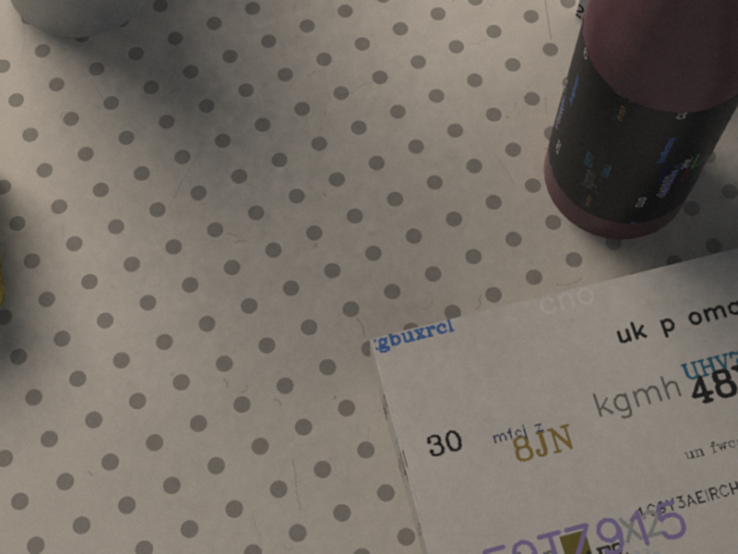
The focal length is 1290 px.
Between the point at (340, 77) and the point at (658, 377), which is at greater depth? -> point at (340, 77)
Between the point at (623, 116) and the point at (172, 293), which is at greater depth? -> point at (172, 293)
Estimate the true distance between the point at (172, 293) and the point at (623, 116). Answer in cm. -> 17.4
How far away does the point at (527, 481) sit from the point where this was shot? Answer in cm. -> 41.4
what depth is the point at (439, 337) at
Answer in cm. -> 43.2
Tell me if the point at (422, 428) is nearer to the camera than 30cm. -> No.
